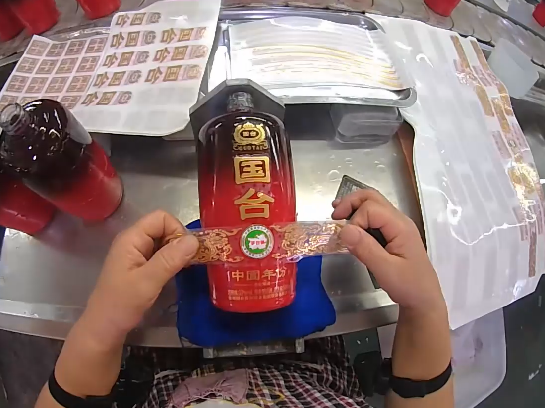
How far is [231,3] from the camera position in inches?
17.60

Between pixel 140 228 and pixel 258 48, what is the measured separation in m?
0.302

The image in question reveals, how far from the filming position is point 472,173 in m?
0.416

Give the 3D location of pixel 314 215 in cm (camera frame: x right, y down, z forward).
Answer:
(5.0, 1.3, 36.2)

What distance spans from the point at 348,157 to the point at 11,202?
16.73 inches

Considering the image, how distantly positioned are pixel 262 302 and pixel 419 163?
29.0 cm

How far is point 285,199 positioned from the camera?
259mm

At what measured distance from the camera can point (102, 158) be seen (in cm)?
28.6

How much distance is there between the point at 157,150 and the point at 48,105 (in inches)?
6.67

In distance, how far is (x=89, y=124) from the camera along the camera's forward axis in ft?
0.986

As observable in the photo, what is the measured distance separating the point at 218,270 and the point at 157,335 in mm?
174

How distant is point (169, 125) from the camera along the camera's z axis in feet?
0.994

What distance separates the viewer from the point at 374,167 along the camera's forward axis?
404 millimetres

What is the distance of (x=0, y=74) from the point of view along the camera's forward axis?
36.9cm

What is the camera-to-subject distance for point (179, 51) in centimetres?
35.6

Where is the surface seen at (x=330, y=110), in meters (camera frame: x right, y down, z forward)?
(0.084, -0.129, 0.412)

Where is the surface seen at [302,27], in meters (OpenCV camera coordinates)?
(0.056, -0.265, 0.408)

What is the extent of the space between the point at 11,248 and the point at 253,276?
356 mm

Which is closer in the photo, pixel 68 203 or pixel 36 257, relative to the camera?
pixel 68 203
